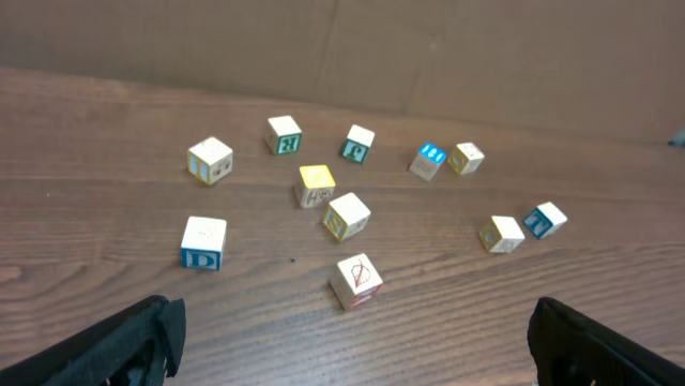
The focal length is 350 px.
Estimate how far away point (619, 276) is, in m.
0.417
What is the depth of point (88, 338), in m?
0.072
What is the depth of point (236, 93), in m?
0.461
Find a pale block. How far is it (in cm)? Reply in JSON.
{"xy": [355, 280], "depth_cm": 28.0}
